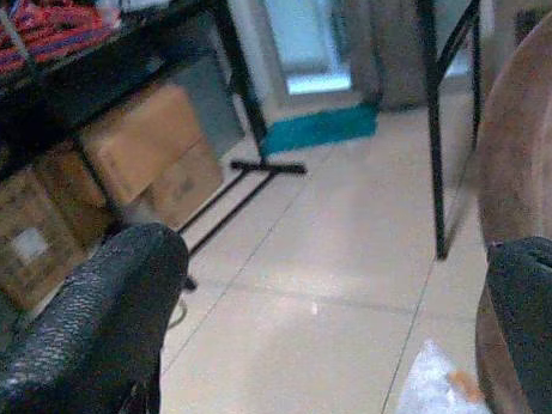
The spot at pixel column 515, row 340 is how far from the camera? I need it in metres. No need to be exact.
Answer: 0.09 metres
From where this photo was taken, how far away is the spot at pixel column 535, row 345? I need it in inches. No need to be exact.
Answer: 3 inches
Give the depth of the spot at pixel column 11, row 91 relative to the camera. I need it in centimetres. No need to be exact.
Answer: 114 centimetres
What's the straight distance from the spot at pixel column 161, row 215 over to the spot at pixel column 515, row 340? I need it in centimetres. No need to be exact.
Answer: 161 centimetres
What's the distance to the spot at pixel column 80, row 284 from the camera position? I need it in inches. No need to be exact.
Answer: 3 inches
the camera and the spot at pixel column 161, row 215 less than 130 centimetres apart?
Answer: no
